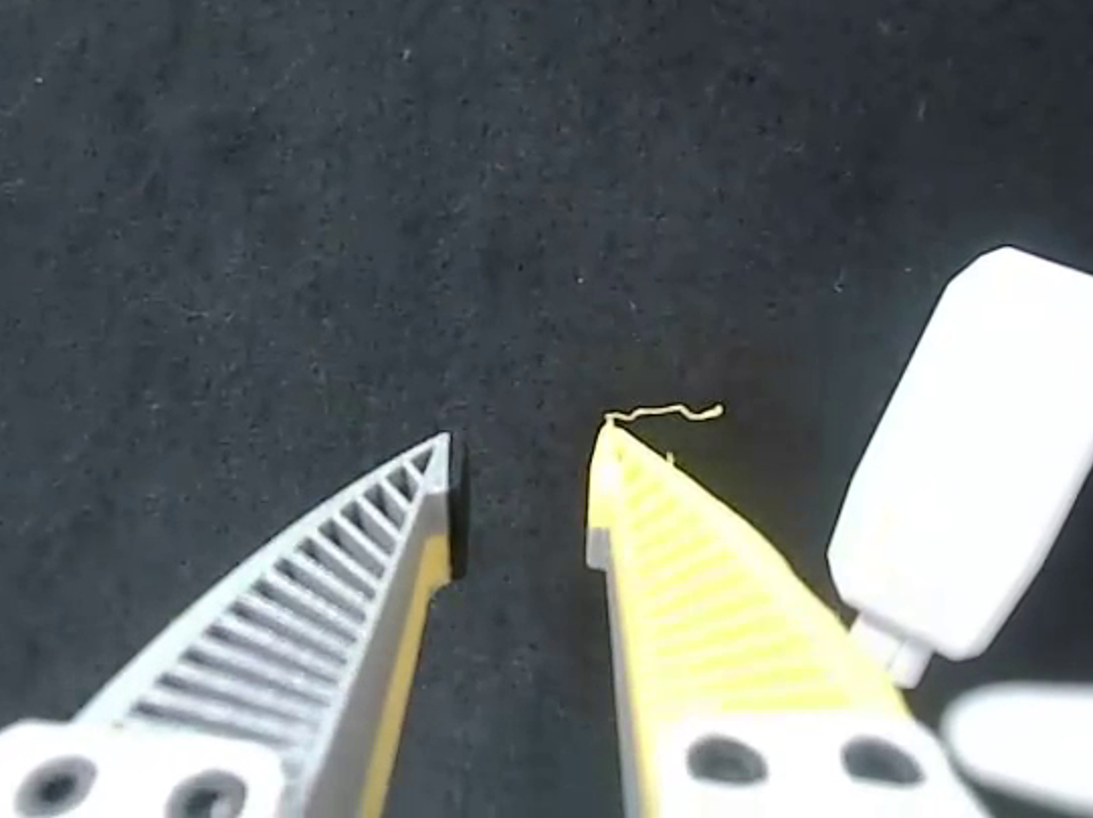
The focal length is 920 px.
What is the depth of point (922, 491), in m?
0.12
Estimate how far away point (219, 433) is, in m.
0.16
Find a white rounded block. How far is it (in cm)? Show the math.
Pixel: (988, 445)
Endpoints: (893, 628), (1073, 269)
Size in pixels = √((1073 − 893)² + (628 − 269)²) = 402 px
True size ≈ 5.0 cm
Depth = focal length × true size ÷ size in pixels = 920 × 5.0 ÷ 402 = 11.4 cm
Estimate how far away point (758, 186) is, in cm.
15.0
